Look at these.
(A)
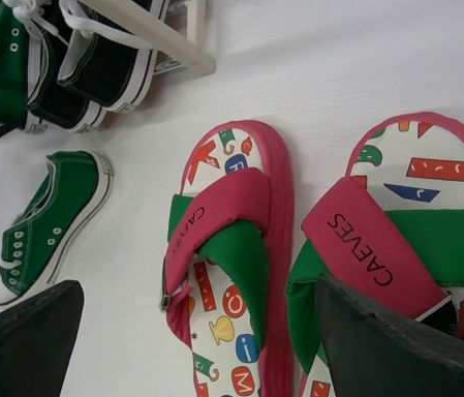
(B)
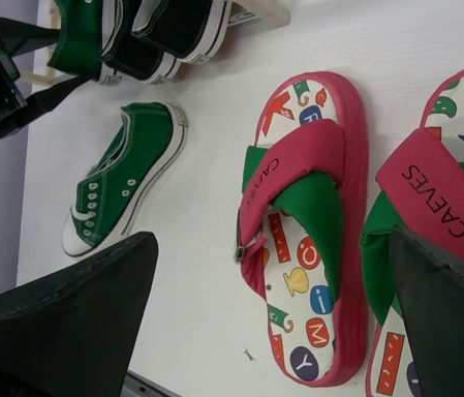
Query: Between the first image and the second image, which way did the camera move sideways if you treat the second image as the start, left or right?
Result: right
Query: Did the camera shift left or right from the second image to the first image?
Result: right
